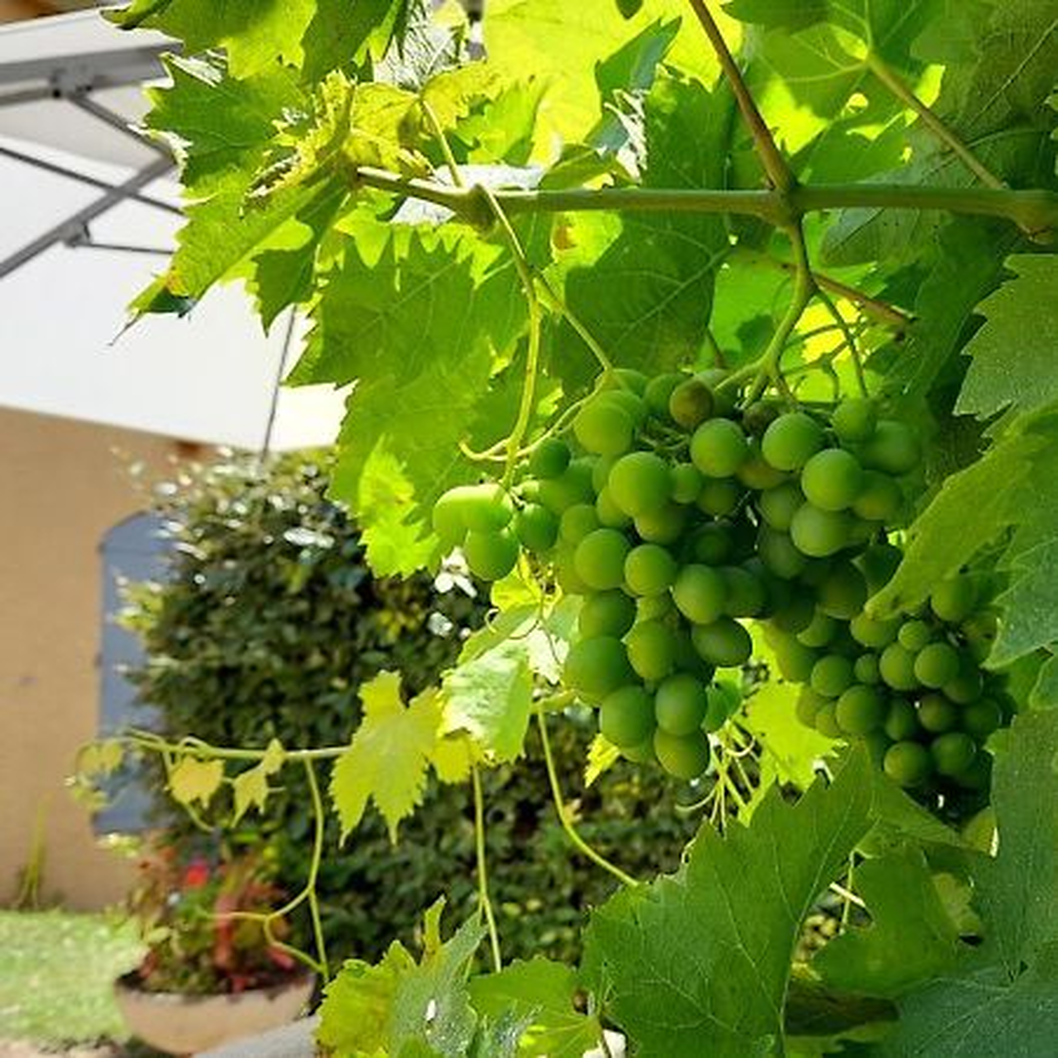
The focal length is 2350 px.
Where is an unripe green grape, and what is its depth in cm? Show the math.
Pixel: (640, 483)
Opposite edges: (610, 494), (668, 471)
Apparent size = √((668 - 610)² + (494 - 471)²) = 62 px
True size ≈ 1.4 cm
Depth = focal length · true size / apparent size = 2350 · 1.4 / 62 = 53.1 cm
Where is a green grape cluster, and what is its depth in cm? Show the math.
Pixel: (687, 539)
Opposite edges: (485, 577), (918, 445)
Apparent size = √((918 - 485)² + (577 - 445)²) = 453 px
True size ≈ 10.3 cm
Depth = focal length · true size / apparent size = 2350 · 10.3 / 453 = 53.4 cm
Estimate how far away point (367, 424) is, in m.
0.620
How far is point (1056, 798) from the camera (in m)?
0.507
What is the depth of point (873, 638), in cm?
57.2
